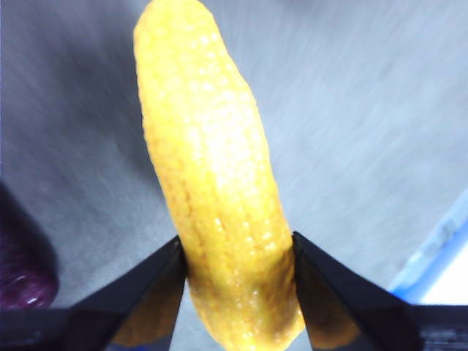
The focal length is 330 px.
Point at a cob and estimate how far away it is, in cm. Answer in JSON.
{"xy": [211, 183], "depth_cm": 9.6}
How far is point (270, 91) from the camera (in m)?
0.27
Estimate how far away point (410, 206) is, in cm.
28.5
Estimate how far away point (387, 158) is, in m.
0.28
